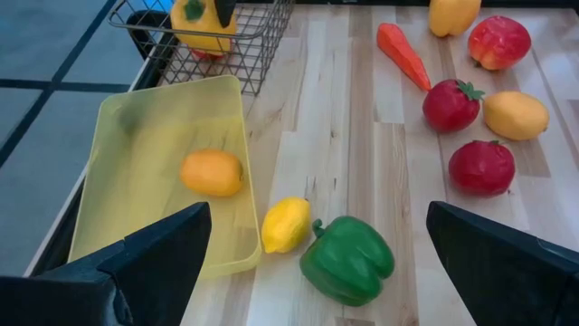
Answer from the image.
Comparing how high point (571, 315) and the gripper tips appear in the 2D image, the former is lower.
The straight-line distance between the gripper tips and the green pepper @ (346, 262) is 6.7 in.
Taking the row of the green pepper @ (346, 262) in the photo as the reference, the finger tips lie above it.
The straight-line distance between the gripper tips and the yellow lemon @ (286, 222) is 8.1 in.
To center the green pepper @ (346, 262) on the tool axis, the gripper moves 1.5 in right and 4.5 in down.
